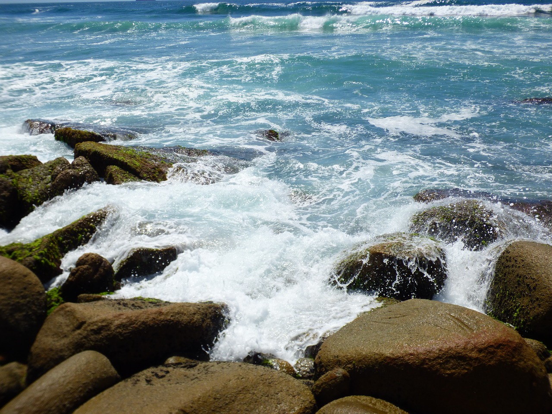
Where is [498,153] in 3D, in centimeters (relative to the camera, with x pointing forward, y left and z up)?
(1012, -563, 135)

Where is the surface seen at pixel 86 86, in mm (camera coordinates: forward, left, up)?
(17062, 8073, 5145)

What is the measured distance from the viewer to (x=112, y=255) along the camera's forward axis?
585 cm

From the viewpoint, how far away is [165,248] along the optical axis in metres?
5.88

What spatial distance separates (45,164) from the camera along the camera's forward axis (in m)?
7.64

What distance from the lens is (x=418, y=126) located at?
482 inches

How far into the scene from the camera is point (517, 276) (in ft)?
15.9

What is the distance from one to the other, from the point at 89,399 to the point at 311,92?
14713 millimetres

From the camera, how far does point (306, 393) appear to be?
3.62 m

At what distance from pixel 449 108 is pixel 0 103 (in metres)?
16.0

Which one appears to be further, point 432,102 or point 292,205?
point 432,102

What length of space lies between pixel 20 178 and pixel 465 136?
10.9 meters

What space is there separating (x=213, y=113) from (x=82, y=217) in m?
8.32

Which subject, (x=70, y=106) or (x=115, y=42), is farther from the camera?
(x=115, y=42)

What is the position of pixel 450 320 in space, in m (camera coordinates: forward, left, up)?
(3.95, -1.72, -1.12)

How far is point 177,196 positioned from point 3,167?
312 cm

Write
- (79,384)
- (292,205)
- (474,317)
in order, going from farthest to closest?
(292,205), (474,317), (79,384)

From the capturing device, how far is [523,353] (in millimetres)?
3557

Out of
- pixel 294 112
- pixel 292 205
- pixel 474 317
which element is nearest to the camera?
pixel 474 317

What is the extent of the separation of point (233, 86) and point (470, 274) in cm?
1372

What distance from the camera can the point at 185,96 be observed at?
51.5 ft

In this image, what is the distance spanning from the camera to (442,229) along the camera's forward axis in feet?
21.5

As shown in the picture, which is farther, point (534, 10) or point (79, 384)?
point (534, 10)
